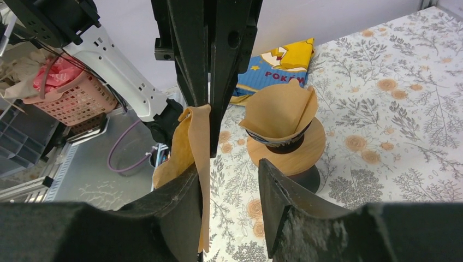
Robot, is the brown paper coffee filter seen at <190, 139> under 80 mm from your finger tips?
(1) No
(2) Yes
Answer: 2
